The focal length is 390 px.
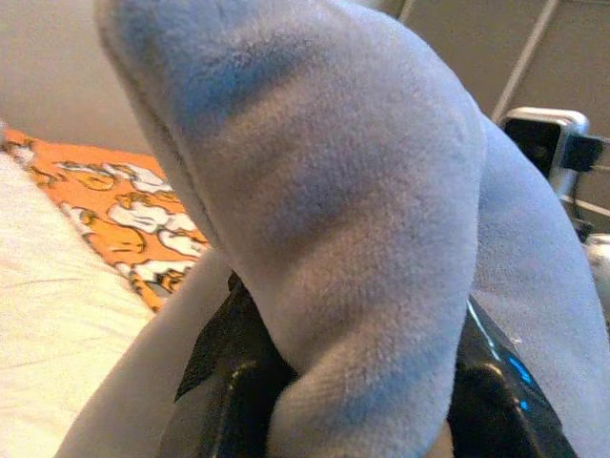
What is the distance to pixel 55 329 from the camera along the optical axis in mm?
488

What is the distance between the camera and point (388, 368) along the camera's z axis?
53mm

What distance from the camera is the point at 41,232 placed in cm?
68.3

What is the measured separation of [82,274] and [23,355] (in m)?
0.199

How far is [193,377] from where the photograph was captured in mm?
62

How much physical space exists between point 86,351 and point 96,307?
0.097 meters

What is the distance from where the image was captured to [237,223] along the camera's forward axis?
62mm

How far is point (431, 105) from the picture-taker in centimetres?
6.3

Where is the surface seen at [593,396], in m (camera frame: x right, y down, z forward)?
(0.069, 0.040, 0.094)

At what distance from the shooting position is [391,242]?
56 millimetres

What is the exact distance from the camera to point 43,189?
82.1 cm

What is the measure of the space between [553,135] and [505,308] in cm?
19.8

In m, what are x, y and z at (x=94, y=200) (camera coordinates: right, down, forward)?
(-0.468, -0.063, 0.845)

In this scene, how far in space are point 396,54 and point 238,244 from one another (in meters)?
0.040

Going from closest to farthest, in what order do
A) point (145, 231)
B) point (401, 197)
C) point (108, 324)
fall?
point (401, 197)
point (108, 324)
point (145, 231)

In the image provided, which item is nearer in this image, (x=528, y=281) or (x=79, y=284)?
(x=528, y=281)

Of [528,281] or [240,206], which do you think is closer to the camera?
[240,206]

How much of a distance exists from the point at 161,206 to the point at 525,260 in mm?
945

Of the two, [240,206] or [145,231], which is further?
[145,231]

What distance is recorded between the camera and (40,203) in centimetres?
77.1

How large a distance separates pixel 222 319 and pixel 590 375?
9.2cm

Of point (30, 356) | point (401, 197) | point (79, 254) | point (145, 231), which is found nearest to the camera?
point (401, 197)

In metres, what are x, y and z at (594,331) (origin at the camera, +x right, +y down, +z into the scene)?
(0.077, 0.028, 0.105)
